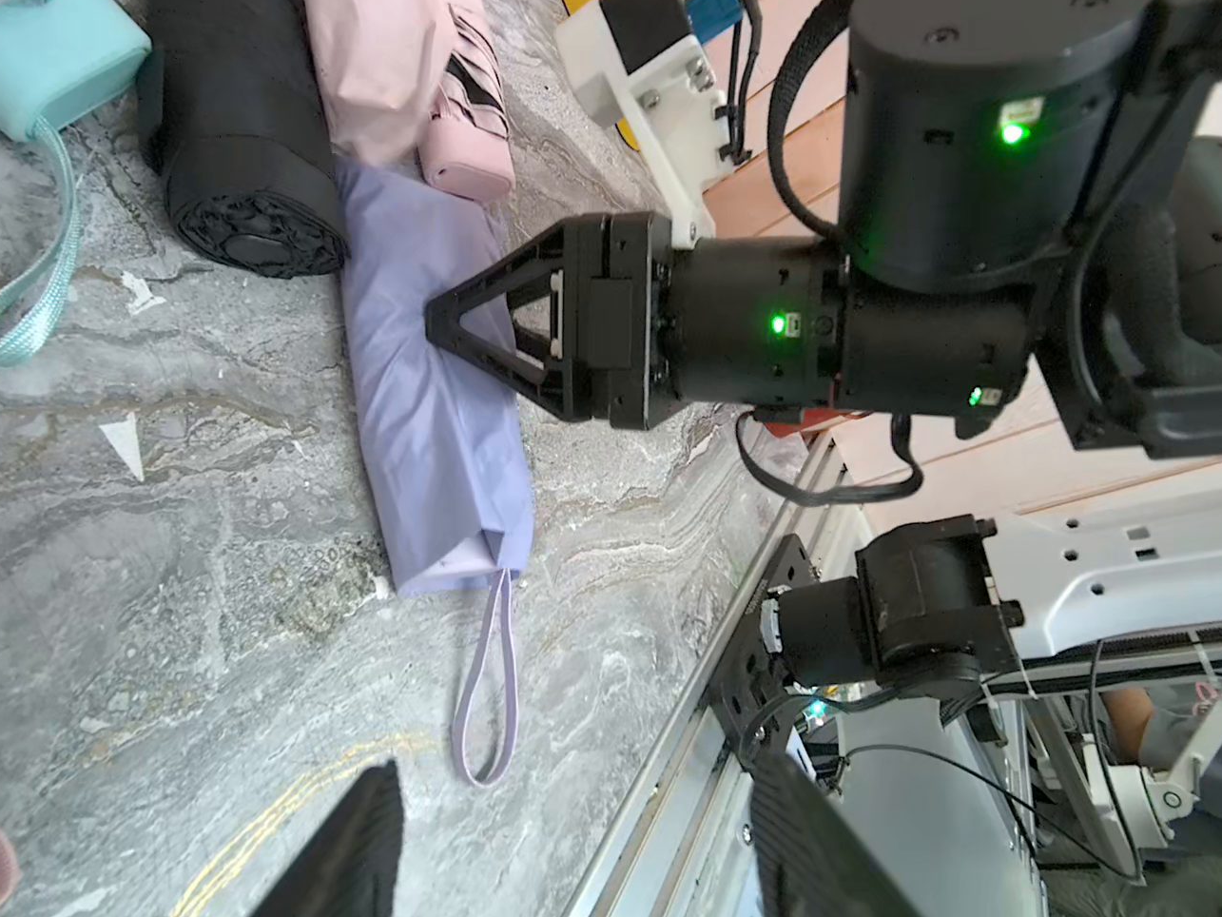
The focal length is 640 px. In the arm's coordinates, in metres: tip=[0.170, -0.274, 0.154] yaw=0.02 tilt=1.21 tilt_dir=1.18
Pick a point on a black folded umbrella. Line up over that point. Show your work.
Black folded umbrella: pixel (237, 84)
Going straight down, the gripper lands at: (210, 819)
Error right in the picture: about -0.065 m (measured in the arm's xy plane; from this camera angle, the point appears right of the landing spot)
Error up in the picture: about 0.200 m
Picture right, in the arm's axes = (cos(yaw), sin(yaw)) = (cos(0.02), sin(0.02)) = (1.000, 0.020)
Picture up, in the arm's axes = (-sin(yaw), cos(yaw)) = (-0.020, 1.000)
Move = error right * picture right + error up * picture up = -0.065 * (1.000, 0.020) + 0.200 * (-0.020, 1.000) = (-0.069, 0.199) m
Target = tip + move = (0.170, -0.274) + (-0.069, 0.199) = (0.101, -0.075) m
Distance to move = sqrt((-0.069)^2 + 0.199^2) = 0.211 m
Already lined up (within 0.02 m)? 0.211 >= 0.02, so no
